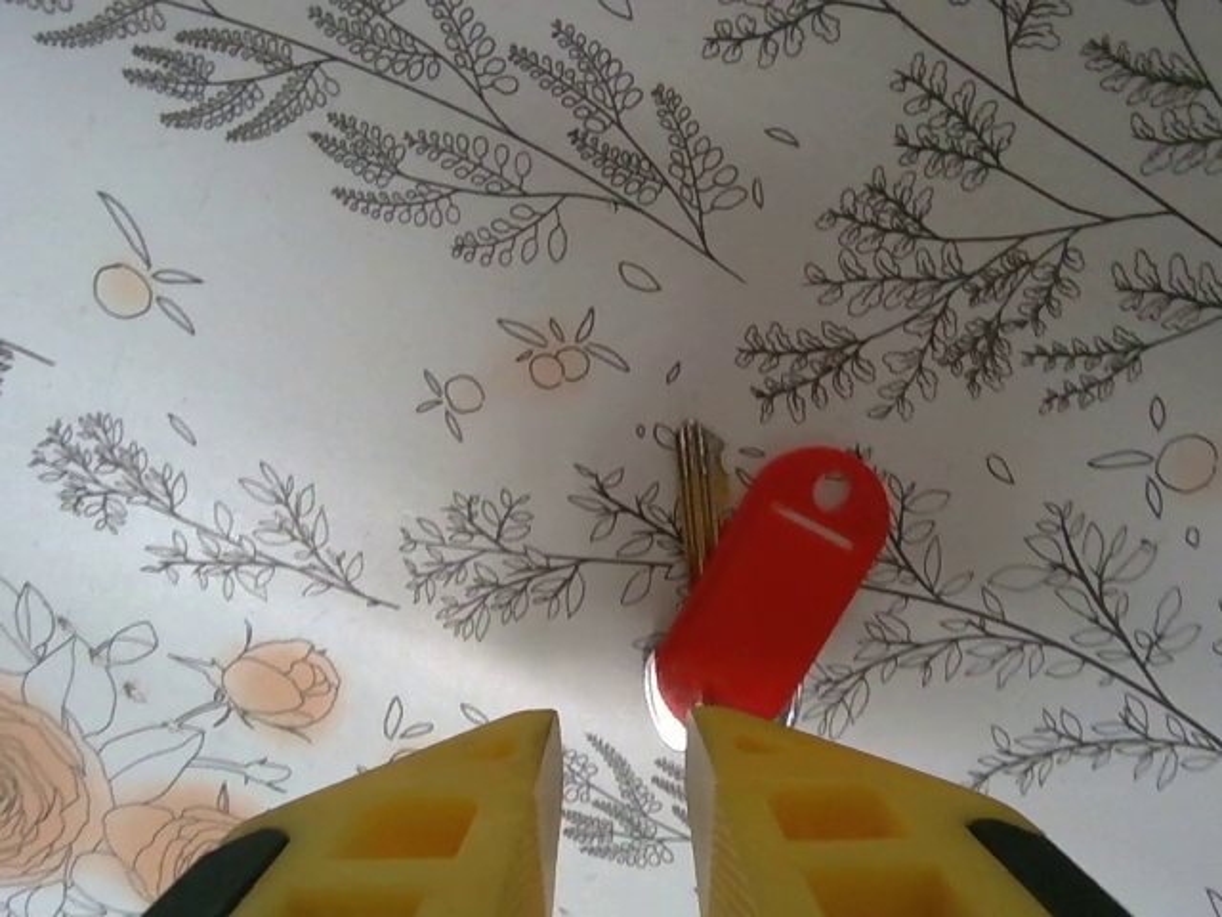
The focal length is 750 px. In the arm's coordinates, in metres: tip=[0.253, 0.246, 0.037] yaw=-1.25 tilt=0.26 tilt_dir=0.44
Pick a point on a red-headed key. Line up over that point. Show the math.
Red-headed key: pixel (804, 535)
Where the gripper would land: (628, 652)
Gap right in the image ≈ 0.027 m
Gap up in the image ≈ 0.020 m
Image right, in the arm's axes = (cos(yaw), sin(yaw)) = (cos(-1.25), sin(-1.25)) = (0.315, -0.949)
Image up, in the arm's axes = (-sin(yaw), cos(yaw)) = (0.949, 0.315)
Move = gap right × image right + gap up × image up = 0.027 × (0.315, -0.949) + 0.020 × (0.949, 0.315) = (0.027, -0.019) m
New position = tip + move = (0.253, 0.246) + (0.027, -0.019) = (0.280, 0.227) m
Distance to move = √(0.027² + (-0.019)²) = 0.033 m
Lined up before moving (within 0.02 m)? 0.033 ≥ 0.02, so no
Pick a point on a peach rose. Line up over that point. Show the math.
Peach rose: pixel (281, 682)
Where the gripper would land: (628, 652)
Gap right in the image ≈ -0.057 m
Gap up in the image ≈ -0.005 m
Image right, in the arm's axes = (cos(yaw), sin(yaw)) = (cos(-1.25), sin(-1.25)) = (0.315, -0.949)
Image up, in the arm's axes = (-sin(yaw), cos(yaw)) = (0.949, 0.315)
Move = gap right × image right + gap up × image up = -0.057 × (0.315, -0.949) + (-0.005) × (0.949, 0.315) = (-0.023, 0.053) m
New position = tip + move = (0.253, 0.246) + (-0.023, 0.053) = (0.230, 0.299) m
Distance to move = √((-0.023)² + 0.053²) = 0.058 m
Lined up before moving (within 0.02 m)? 0.058 ≥ 0.02, so no
